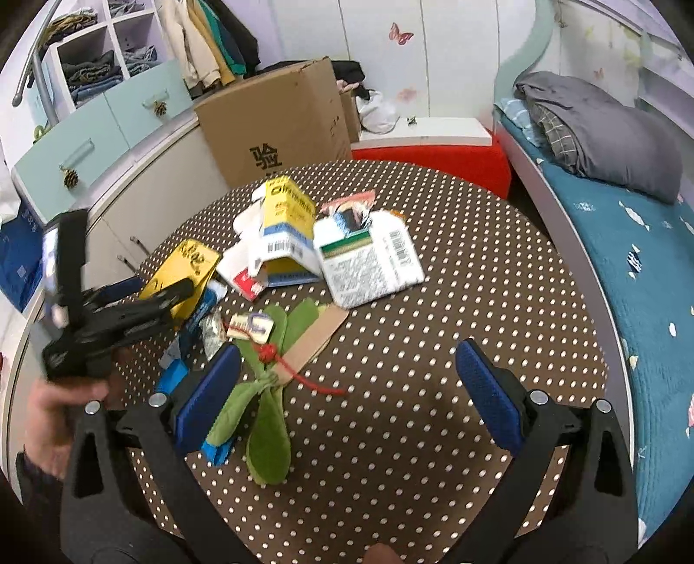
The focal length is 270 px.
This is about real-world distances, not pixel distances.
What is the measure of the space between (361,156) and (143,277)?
1099mm

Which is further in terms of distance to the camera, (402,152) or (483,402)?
(402,152)

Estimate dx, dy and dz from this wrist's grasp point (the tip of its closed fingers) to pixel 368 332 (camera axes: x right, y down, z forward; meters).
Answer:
(0.014, 0.015, 0.076)

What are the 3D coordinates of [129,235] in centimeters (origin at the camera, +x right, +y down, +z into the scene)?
(-62.6, -9.0, 57.1)

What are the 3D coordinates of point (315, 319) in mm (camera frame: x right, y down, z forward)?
(-26, 42, 211)

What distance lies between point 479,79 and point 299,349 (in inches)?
61.61

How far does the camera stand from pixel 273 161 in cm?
88.4

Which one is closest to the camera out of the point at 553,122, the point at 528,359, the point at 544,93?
the point at 528,359

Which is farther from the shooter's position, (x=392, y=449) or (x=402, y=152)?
(x=402, y=152)

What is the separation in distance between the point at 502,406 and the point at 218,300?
0.851 feet

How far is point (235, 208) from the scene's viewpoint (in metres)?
0.37

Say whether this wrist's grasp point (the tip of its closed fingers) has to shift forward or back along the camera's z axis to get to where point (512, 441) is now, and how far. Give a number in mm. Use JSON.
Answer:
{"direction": "back", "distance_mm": 72}

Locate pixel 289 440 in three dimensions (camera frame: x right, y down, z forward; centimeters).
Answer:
(-4.2, 12.3, 15.8)

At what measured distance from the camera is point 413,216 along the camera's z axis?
282 millimetres

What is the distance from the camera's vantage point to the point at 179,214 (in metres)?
0.77

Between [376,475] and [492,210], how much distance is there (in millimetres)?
279

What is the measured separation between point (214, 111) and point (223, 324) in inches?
33.40

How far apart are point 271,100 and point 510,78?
124.6 cm

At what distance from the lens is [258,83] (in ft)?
2.11

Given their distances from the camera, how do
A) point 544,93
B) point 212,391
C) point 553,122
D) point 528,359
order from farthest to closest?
point 544,93, point 553,122, point 528,359, point 212,391

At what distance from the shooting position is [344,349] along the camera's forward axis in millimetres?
199

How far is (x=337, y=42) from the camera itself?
1.03m

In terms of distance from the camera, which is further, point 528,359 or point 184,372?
point 184,372

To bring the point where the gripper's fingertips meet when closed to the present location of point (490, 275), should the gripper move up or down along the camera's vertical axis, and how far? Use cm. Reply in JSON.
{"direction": "up", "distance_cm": 3.0}

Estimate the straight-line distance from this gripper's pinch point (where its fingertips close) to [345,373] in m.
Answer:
0.07

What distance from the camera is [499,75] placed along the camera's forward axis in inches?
38.82

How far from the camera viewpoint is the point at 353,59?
1104 millimetres
